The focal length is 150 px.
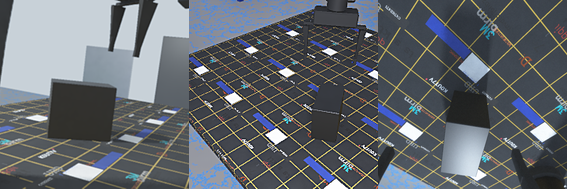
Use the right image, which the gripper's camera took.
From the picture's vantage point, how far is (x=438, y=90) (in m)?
0.265

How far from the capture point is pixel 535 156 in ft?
1.105

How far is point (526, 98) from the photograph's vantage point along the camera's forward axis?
0.883 feet

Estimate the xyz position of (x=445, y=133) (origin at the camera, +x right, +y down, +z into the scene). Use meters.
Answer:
(-0.034, 0.051, 0.196)

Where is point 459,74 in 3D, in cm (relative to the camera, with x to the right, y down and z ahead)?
(-2.2, -3.3, 25.0)

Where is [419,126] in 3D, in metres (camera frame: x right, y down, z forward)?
(-0.107, 0.065, 0.304)

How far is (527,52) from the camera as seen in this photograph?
0.760 ft

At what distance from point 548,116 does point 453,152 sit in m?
0.186

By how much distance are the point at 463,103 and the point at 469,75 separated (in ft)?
0.163

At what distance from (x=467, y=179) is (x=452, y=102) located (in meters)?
0.255

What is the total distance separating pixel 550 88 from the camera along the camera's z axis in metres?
0.260

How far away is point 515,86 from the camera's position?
10.20 inches

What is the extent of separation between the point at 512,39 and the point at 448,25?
95mm

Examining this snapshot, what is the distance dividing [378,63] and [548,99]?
0.962 ft

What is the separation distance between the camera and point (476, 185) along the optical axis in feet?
1.288

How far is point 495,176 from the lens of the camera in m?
0.372

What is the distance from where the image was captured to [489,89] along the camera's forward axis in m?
0.262
